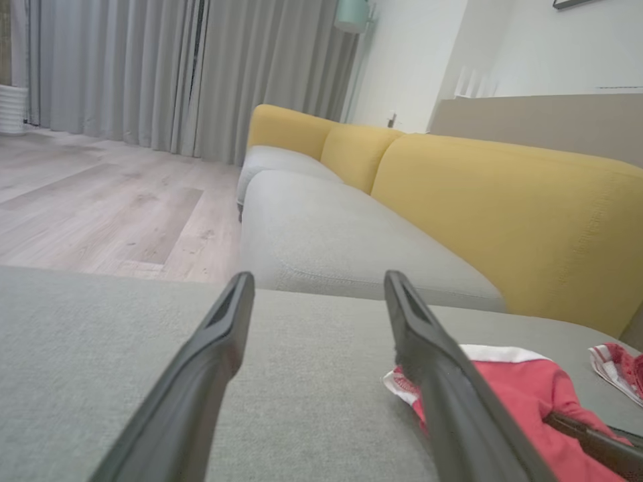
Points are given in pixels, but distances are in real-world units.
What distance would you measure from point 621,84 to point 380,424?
61.78 inches

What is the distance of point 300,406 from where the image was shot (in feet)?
0.767

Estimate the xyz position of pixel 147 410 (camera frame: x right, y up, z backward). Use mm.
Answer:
(-32, -32, -58)

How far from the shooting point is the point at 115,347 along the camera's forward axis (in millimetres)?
247

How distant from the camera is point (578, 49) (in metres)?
1.351

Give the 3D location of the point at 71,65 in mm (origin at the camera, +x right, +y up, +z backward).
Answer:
(-2258, 1586, -2895)

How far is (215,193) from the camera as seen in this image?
7.282 feet

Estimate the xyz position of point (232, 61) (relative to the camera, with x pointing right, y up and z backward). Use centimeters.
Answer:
(-86.0, 174.3, -320.7)

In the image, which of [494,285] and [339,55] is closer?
[494,285]

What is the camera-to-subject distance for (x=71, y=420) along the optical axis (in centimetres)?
18.3

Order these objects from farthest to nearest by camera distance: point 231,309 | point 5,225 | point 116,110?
point 116,110 > point 5,225 > point 231,309

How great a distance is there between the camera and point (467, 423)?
0.196 feet

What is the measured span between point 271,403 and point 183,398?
0.624 feet

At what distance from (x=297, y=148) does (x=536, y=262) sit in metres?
2.271

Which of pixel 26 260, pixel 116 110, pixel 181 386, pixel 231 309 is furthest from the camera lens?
pixel 116 110

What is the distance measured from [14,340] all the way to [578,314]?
3.108 ft

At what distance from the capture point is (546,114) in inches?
44.96

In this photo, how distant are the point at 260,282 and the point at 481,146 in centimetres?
85.5

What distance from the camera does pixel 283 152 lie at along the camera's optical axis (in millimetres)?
2418

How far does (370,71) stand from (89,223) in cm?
256.5

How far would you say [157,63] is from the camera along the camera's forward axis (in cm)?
304.6

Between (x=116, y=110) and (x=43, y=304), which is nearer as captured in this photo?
(x=43, y=304)

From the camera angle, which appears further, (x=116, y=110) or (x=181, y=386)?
(x=116, y=110)
